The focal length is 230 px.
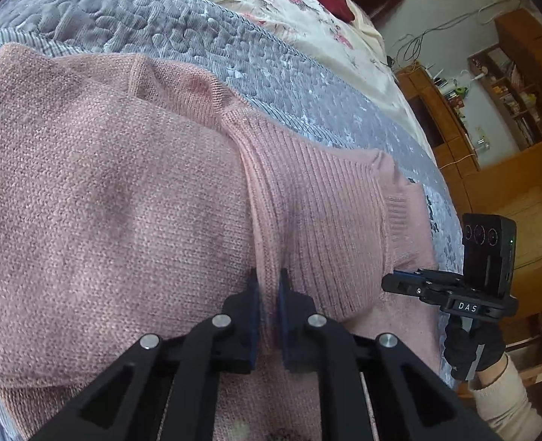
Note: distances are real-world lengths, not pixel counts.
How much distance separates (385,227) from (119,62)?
0.273m

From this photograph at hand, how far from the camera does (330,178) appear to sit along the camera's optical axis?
18.2 centimetres

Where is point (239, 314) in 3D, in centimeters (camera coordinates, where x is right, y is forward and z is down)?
(-1.2, 8.2, 3.6)

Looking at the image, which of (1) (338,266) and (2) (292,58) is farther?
(2) (292,58)

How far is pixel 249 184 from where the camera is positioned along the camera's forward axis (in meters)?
0.130

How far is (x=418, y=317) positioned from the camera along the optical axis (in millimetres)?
253

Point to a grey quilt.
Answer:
(189,26)

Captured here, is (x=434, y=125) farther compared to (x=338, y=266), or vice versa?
(x=434, y=125)

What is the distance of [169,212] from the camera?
96 mm

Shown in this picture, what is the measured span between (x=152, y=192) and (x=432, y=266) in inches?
14.58

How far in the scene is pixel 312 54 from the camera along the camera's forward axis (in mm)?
311

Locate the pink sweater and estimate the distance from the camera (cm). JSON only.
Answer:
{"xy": [113, 208], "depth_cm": 7.9}

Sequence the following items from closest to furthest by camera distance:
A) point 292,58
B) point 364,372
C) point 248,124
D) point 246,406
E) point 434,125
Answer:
1. point 364,372
2. point 246,406
3. point 248,124
4. point 292,58
5. point 434,125

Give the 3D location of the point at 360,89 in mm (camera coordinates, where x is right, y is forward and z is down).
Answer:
(186, 400, -271)

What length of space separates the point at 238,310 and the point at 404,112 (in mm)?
772

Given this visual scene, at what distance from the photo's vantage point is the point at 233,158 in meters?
0.133

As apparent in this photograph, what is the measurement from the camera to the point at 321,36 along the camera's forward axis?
0.419m

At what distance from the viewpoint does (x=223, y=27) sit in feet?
0.635

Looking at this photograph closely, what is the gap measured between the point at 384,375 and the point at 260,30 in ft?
1.193
